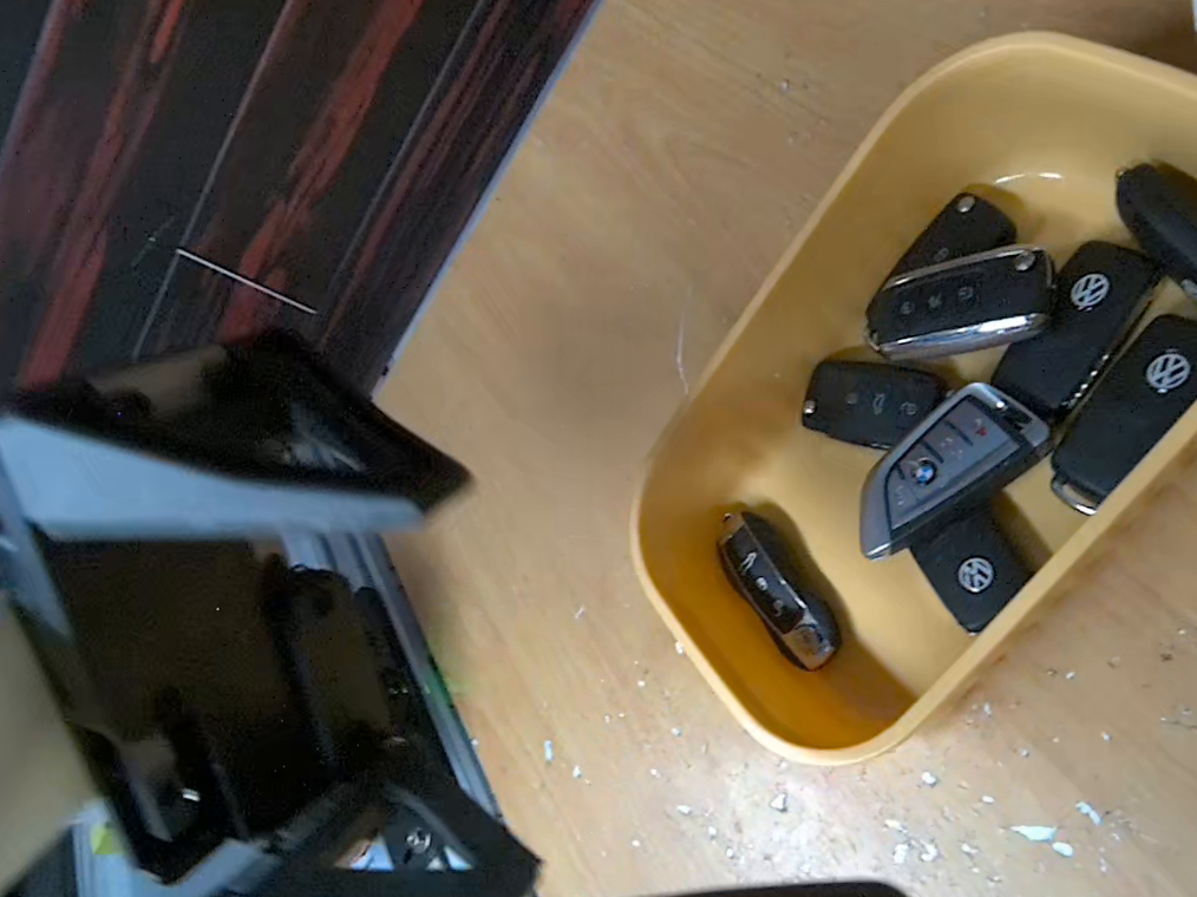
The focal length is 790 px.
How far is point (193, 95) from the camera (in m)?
0.543
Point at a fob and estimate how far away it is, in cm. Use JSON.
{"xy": [1179, 352], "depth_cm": 27.3}
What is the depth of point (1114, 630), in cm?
28.8
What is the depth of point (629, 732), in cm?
42.7
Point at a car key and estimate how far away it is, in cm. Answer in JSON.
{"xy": [983, 440], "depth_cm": 30.3}
